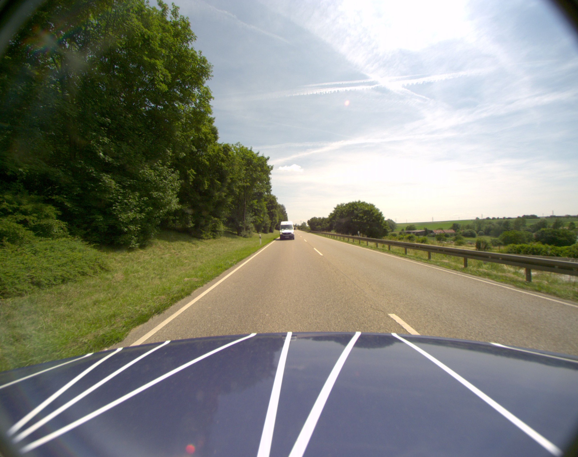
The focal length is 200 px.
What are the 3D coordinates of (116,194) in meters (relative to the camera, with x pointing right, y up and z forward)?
(-8.97, 1.87, 10.48)

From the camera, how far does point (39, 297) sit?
5.35m

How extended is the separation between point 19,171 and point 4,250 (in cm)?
324

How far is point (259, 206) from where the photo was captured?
44.2m

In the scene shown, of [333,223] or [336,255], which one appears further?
[333,223]

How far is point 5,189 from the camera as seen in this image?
24.4 ft

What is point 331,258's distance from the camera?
10780 mm

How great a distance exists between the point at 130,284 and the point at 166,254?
593 centimetres

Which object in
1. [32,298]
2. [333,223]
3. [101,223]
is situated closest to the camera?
[32,298]

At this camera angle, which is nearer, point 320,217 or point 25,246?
point 25,246

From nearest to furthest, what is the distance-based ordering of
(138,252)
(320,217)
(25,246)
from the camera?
1. (25,246)
2. (138,252)
3. (320,217)

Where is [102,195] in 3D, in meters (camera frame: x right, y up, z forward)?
(-9.02, 1.69, 9.74)

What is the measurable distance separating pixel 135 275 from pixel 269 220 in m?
55.3

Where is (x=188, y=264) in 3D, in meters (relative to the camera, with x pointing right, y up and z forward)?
(-5.33, -1.77, 10.69)

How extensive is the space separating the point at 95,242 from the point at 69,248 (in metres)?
2.53

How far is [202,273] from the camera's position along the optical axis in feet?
25.2

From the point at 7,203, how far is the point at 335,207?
72.1m

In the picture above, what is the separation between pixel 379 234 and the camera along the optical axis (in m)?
47.4

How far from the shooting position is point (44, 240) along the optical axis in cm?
744

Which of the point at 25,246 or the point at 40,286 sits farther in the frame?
the point at 25,246

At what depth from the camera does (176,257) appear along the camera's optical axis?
1273 cm

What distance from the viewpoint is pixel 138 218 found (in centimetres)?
1126

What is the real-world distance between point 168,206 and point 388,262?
1342 centimetres
